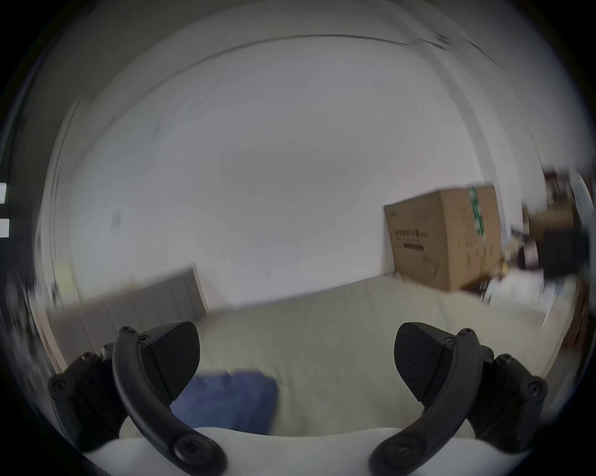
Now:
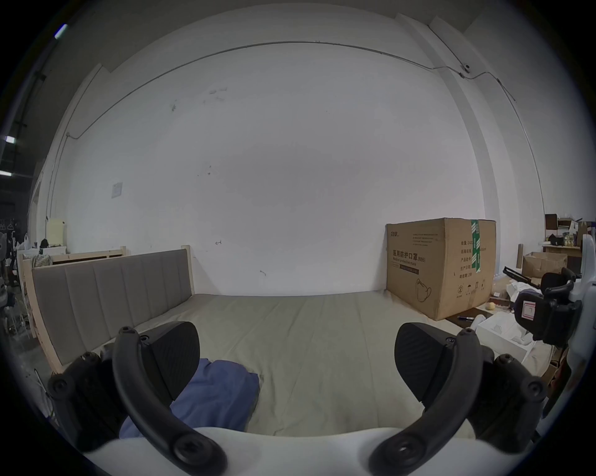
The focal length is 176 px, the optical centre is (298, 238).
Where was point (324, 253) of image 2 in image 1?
[327, 247]
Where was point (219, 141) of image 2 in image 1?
[203, 157]
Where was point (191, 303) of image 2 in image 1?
[205, 320]
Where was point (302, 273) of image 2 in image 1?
[308, 270]
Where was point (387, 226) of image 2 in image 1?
[385, 207]
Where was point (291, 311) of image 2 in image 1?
[303, 310]
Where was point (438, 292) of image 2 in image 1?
[446, 265]
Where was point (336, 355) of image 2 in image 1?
[351, 347]
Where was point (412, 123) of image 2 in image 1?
[390, 100]
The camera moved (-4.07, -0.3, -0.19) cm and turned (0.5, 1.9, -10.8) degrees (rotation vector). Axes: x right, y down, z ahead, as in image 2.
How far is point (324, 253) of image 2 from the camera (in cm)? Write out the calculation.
In image 1: (327, 247)
Lens distortion: small
Without the rotation = (327, 247) rotated by (-0.5, -1.9, 10.8) degrees = (319, 253)
Disparity in x = 319 - 324 = -5 px, too small to triangulate
Depth by eye ≈ 122.6 cm
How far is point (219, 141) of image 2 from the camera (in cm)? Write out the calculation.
In image 1: (203, 157)
Lens distortion: too large to triangulate
Depth by eye ≈ 120.5 cm
